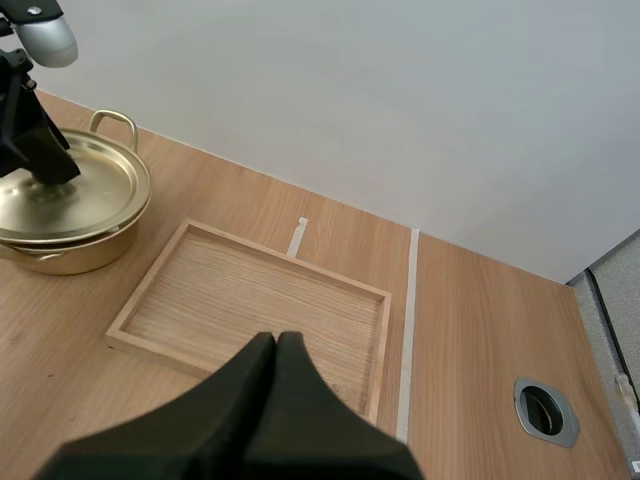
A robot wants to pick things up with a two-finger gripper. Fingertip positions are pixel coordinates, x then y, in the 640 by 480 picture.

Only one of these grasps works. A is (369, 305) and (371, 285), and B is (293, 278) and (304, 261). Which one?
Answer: B

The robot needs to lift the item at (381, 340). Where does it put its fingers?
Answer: [[274, 278], [288, 249]]

